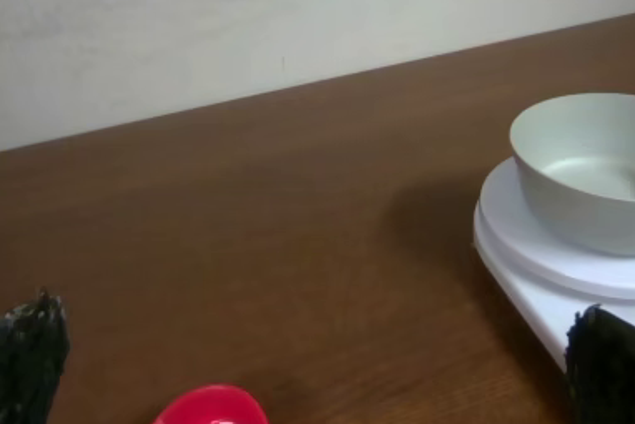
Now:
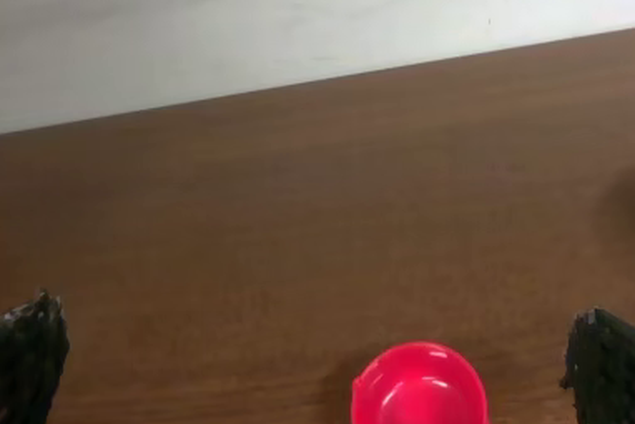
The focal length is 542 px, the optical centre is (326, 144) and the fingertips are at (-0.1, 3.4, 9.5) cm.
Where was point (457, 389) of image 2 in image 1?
out of view
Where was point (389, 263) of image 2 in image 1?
[187, 307]
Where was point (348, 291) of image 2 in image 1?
[143, 343]
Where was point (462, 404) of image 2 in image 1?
out of view
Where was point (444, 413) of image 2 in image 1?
out of view
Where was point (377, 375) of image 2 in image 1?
out of view
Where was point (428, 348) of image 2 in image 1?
[216, 390]
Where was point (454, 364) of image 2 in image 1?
[242, 403]
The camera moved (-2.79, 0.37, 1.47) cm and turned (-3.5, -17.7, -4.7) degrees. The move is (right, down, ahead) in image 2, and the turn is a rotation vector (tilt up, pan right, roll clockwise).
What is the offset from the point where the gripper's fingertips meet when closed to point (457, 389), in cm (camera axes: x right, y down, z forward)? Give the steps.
Match in image 1: out of view, so can't triangulate
Depth ≈ 24.7 cm
Right of the camera = (x - centre x) · depth / focal length = (457 - 326) · 24.7 / 542 = 6.0 cm
Down from the camera = (y - centre y) · depth / focal length = (389 - 144) · 24.7 / 542 = 11.2 cm
Offset = (right, down, depth) - fingertips = (6.0, 11.2, 24.7) - (-0.1, 3.4, 9.5) = (6.1, 7.8, 15.2) cm
Between the fingers? no
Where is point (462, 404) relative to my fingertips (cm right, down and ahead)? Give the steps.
Match in image 1: out of view, so can't triangulate
Depth ≈ 24.2 cm
Right of the camera ≈ 6.1 cm
Down from the camera ≈ 11.8 cm
Offset = (right, down, depth) - fingertips = (6.1, 11.8, 24.2) - (-0.1, 3.4, 9.5) = (6.2, 8.4, 14.7) cm
Between the fingers? no
